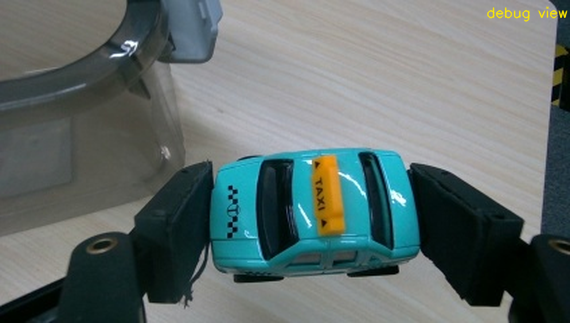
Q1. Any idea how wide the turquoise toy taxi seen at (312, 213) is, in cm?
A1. 3.3

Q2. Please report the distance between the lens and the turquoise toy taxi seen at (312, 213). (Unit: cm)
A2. 7.4

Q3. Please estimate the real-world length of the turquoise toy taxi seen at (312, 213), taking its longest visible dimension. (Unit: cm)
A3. 5.6

